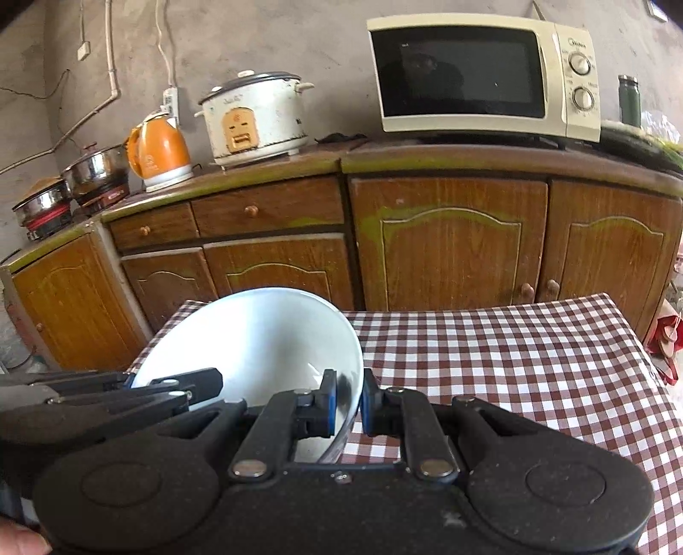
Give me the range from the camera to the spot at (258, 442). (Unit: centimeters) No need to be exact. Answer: 7 centimeters.
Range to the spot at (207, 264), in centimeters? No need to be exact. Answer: 76 centimeters.
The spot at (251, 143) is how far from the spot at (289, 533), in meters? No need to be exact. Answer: 0.78 meters.
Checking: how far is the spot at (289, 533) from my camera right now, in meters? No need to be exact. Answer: 0.04 meters.
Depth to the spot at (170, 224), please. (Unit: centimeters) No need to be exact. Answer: 72 centimeters.
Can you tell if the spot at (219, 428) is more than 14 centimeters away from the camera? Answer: Nope.
